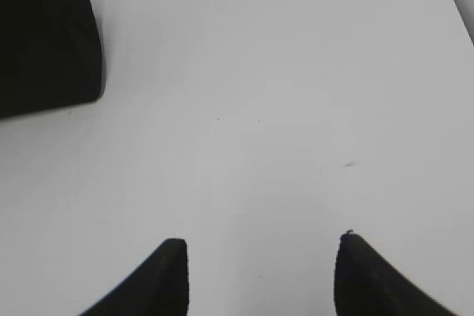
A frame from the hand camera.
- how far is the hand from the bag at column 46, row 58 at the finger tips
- 36cm
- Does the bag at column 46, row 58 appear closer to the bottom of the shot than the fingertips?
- no
